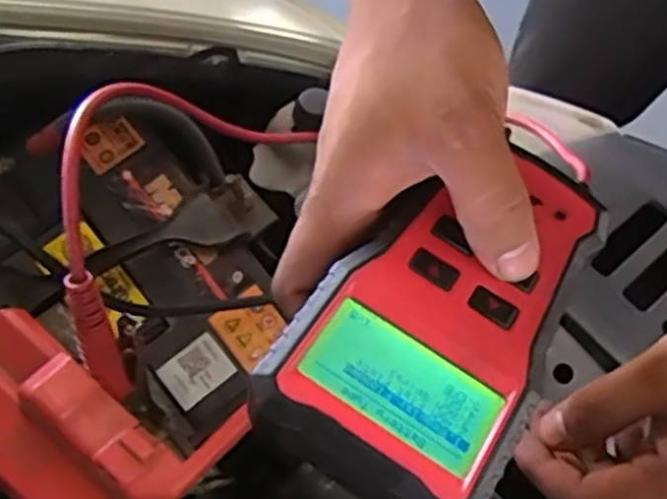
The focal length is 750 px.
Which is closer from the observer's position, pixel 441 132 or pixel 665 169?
pixel 441 132

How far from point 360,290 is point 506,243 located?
0.05 metres

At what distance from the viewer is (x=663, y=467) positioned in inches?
11.27

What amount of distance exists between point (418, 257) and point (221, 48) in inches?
8.22

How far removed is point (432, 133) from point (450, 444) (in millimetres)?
101

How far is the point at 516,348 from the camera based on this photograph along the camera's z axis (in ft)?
0.83

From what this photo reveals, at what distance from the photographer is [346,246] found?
0.907 ft

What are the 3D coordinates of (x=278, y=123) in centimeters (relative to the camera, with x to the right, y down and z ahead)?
(-3.2, -7.3, 44.1)

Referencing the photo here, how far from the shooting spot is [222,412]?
1.228 ft

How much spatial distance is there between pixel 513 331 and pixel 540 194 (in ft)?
0.20

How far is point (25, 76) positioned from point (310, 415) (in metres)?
0.26

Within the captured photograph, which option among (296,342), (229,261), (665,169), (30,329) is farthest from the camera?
(665,169)

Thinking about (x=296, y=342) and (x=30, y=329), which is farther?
(x=30, y=329)

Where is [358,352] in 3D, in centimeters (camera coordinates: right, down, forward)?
(0.8, 3.4, 24.7)

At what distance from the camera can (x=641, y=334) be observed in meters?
0.40

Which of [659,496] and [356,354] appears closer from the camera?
[356,354]

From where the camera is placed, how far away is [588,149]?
1.497 feet

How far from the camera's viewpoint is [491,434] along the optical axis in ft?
0.78

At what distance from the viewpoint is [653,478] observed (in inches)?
11.29

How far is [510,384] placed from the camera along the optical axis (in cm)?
24.7

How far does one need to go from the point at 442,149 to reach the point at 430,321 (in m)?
0.06

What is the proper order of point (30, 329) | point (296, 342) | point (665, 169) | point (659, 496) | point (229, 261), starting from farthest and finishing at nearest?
point (665, 169)
point (229, 261)
point (30, 329)
point (659, 496)
point (296, 342)

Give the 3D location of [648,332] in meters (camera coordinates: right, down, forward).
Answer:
(0.172, 0.045, 0.398)
